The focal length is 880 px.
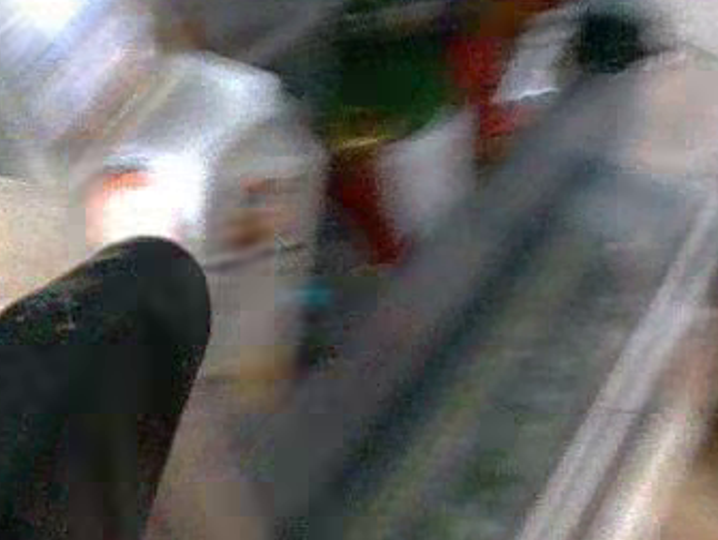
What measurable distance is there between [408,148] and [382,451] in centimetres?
17.7

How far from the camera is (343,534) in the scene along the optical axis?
49.5 centimetres

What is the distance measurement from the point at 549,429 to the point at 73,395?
50.5cm

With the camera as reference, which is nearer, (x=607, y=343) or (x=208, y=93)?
(x=208, y=93)

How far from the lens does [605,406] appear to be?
55.3cm

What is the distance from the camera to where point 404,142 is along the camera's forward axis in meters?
0.460

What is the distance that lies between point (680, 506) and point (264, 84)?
0.661 metres

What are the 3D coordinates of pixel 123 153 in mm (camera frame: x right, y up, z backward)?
(-88, 44, -332)

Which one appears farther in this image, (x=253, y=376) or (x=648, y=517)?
(x=648, y=517)

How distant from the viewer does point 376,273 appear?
456 mm

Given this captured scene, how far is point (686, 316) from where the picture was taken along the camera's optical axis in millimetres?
591

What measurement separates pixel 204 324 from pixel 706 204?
62.0cm

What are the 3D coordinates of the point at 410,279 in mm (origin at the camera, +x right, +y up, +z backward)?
(29, -5, -491)

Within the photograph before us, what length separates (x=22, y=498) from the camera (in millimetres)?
62

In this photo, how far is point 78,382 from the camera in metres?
0.070

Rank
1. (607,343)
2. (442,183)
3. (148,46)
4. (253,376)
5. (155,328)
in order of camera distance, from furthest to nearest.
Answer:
(607,343)
(442,183)
(253,376)
(148,46)
(155,328)

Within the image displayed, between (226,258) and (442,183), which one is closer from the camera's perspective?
(226,258)

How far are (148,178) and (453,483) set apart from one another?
27.6 cm

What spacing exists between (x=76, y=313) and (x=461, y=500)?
46.2cm

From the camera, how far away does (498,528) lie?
1.639 ft

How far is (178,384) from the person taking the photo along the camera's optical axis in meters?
0.096

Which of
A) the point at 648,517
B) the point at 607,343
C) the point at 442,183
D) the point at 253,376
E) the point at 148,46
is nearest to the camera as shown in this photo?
the point at 148,46

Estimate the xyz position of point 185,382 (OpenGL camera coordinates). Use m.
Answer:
(-0.019, -0.012, -0.099)
